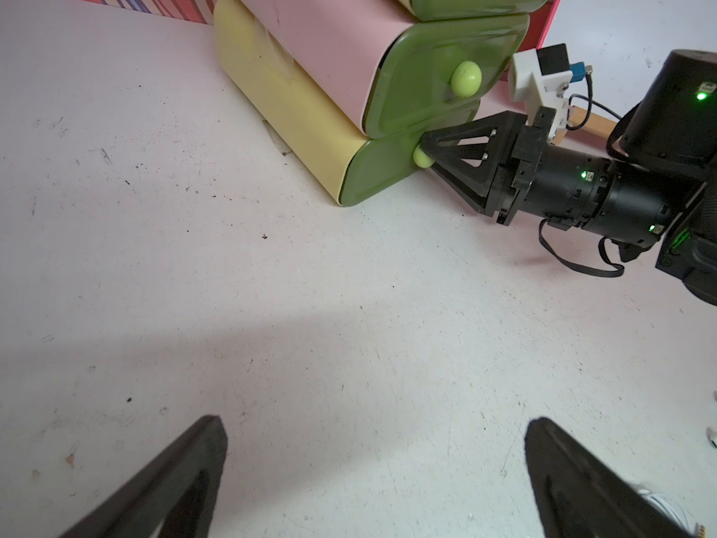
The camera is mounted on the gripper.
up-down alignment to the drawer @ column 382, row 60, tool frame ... Up 10.8 centimeters.
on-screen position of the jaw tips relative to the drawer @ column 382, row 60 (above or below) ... Below.
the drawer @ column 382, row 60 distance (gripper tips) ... 17.9 centimeters.
